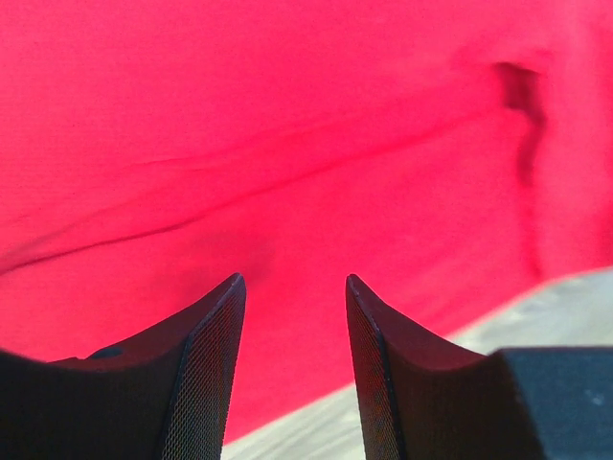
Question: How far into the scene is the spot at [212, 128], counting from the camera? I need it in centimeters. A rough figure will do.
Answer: 16

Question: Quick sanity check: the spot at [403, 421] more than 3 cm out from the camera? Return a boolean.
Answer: true

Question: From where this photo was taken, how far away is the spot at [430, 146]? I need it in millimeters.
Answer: 189

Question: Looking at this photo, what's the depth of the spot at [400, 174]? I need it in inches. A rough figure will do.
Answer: 7

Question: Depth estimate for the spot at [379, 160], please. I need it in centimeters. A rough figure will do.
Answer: 18

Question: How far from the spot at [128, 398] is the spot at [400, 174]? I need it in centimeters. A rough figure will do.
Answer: 16

